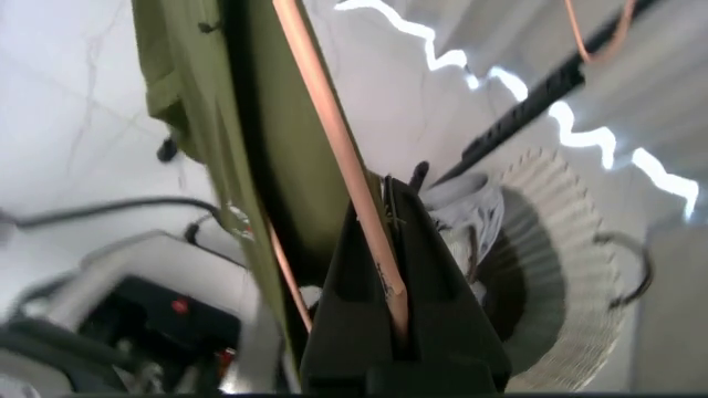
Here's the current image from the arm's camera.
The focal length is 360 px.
the surface at [221, 291] distance from viewpoint (cm) = 76.3
the surface at [367, 74] distance from viewpoint (cm) = 127.8
the surface at [225, 378] distance from viewpoint (cm) = 75.4
the surface at [570, 358] distance from viewpoint (cm) = 70.8
the surface at [669, 196] distance from viewpoint (cm) = 136.6
the surface at [582, 216] distance from viewpoint (cm) = 76.5
the surface at [499, 215] camera range (cm) = 63.7
